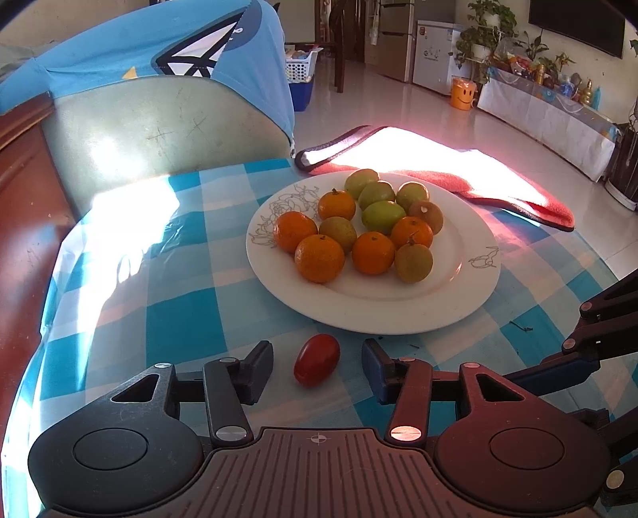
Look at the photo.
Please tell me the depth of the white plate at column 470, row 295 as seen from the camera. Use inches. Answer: 7.0 in
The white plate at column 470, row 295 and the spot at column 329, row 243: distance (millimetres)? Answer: 100 mm
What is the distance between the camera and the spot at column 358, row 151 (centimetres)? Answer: 33.2 cm
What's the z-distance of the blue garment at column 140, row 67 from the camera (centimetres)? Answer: 21.9 cm
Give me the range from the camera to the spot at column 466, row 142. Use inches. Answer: 55.7 in
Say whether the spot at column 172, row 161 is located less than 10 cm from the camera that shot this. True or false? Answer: false
